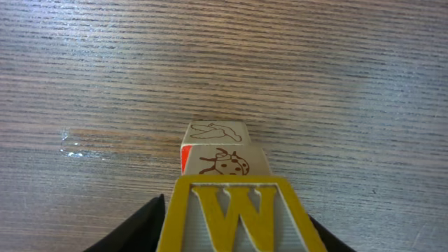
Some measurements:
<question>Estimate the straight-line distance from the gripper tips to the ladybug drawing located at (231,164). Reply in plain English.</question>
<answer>Right now, the ladybug drawing located at (231,164) is 1.0 inches from the gripper tips.</answer>
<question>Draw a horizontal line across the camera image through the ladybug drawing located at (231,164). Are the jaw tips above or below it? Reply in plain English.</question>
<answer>In the camera image, the jaw tips are below the ladybug drawing located at (231,164).</answer>
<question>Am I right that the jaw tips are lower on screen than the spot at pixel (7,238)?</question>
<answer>No.</answer>
